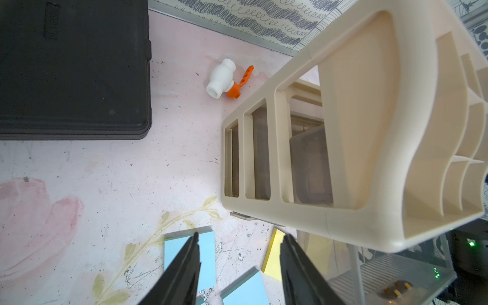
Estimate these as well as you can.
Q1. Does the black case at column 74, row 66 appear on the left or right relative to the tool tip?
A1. left

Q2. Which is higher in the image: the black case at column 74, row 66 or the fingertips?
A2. the black case at column 74, row 66

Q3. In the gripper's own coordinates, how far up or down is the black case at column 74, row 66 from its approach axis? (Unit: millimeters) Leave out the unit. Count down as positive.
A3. -78

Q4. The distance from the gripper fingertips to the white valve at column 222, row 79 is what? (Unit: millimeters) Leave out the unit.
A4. 287

